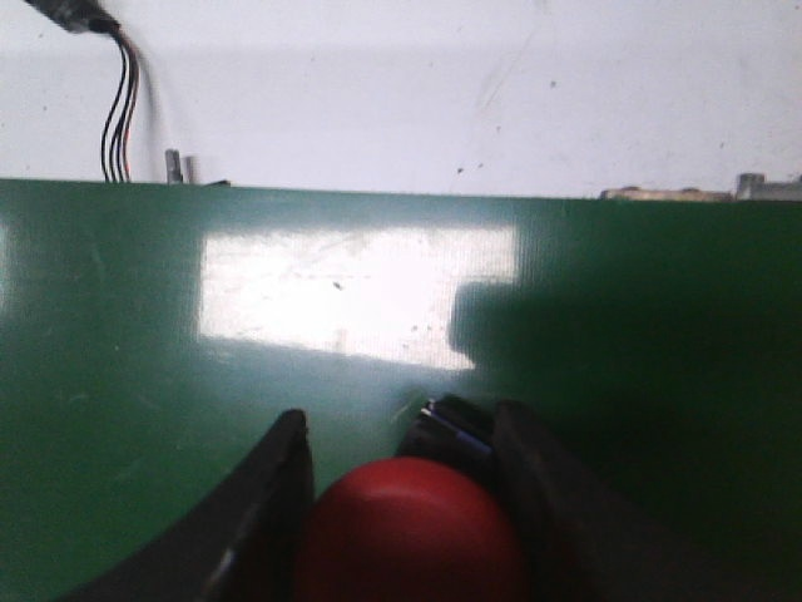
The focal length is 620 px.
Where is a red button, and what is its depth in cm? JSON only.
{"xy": [411, 533], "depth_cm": 9.1}
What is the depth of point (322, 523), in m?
0.10
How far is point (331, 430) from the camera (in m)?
0.18
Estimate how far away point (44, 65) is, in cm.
29.3
